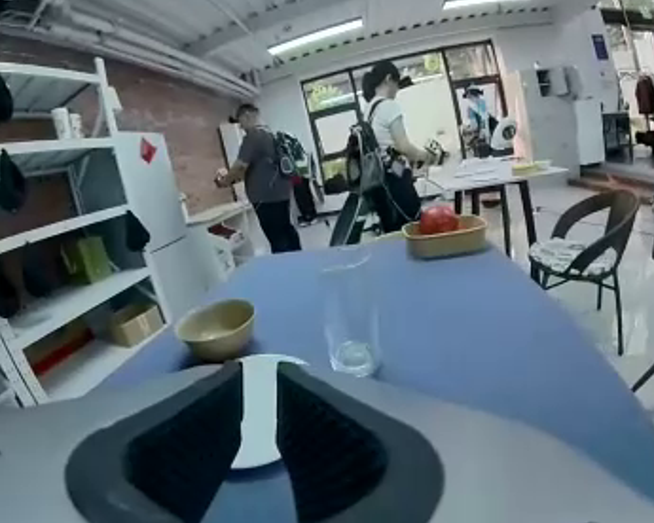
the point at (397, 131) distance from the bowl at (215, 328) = 4.8 feet
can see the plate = 1
